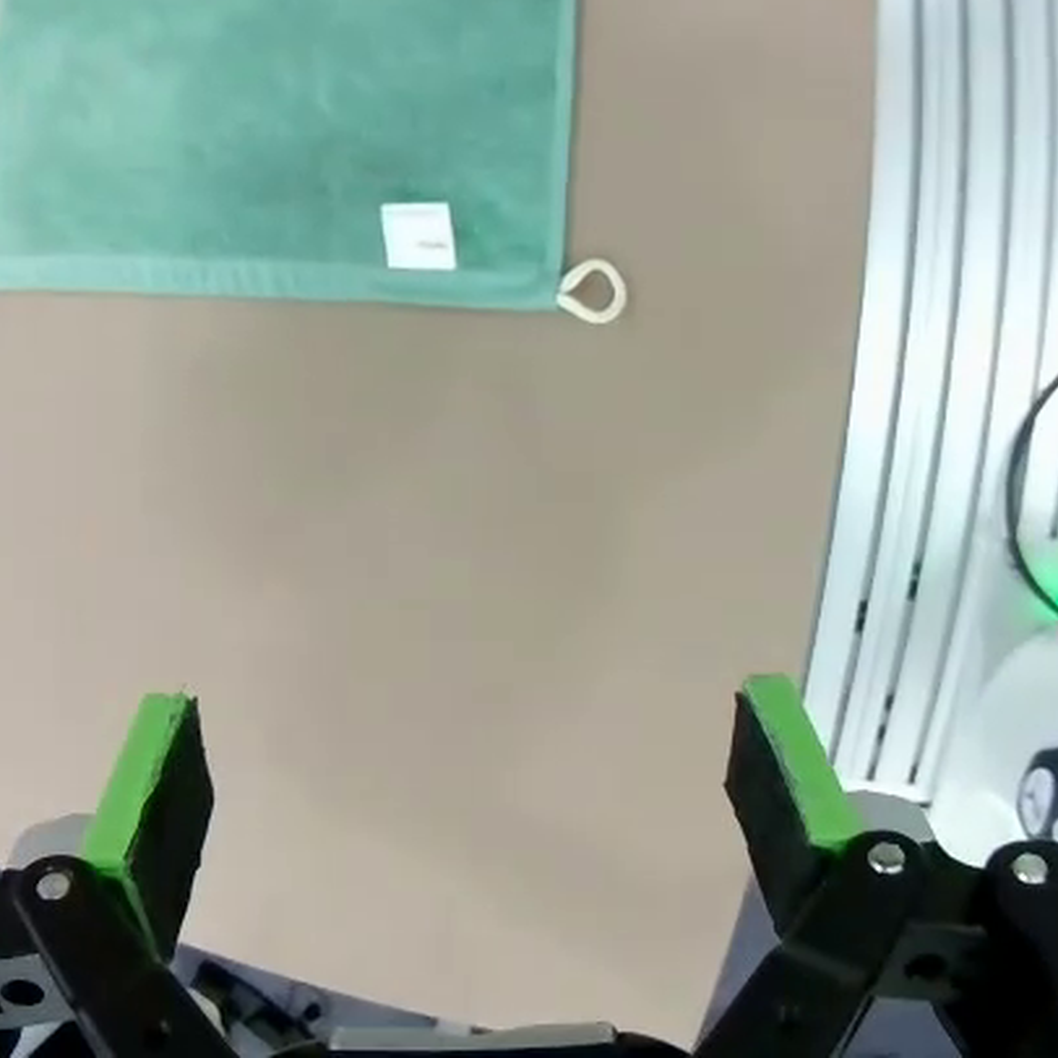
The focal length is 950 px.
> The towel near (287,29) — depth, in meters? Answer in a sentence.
Relative to the camera, the towel near (287,29) sits at a depth of 0.434 meters.
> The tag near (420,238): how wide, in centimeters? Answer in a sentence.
The width of the tag near (420,238) is 3.3 centimeters.
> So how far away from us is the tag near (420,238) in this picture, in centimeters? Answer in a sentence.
The tag near (420,238) lies at roughly 43.7 centimeters from the camera.
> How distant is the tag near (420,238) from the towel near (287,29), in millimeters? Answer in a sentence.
The actual distance between the towel near (287,29) and the tag near (420,238) is close to 129 millimeters.
